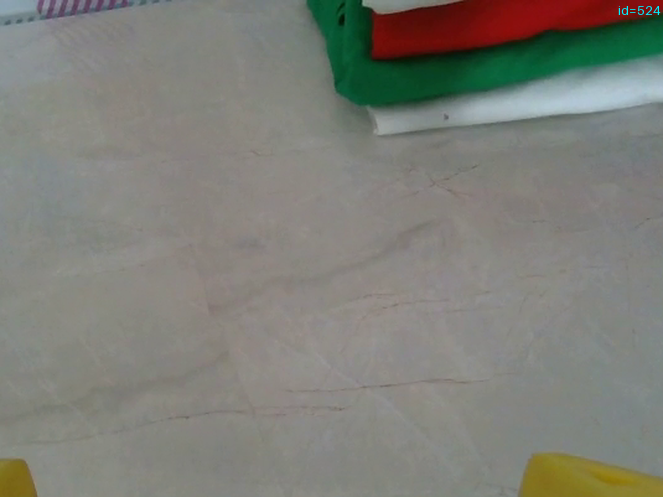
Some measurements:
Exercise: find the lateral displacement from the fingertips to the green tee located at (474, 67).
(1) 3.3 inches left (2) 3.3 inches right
(2) 3.3 inches right
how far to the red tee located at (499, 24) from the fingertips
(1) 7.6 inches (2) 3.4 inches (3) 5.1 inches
(1) 7.6 inches
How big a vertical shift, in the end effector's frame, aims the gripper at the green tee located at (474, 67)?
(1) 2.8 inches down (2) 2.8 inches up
(2) 2.8 inches up
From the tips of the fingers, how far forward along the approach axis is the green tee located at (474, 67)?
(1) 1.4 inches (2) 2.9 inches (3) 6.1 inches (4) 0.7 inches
(3) 6.1 inches
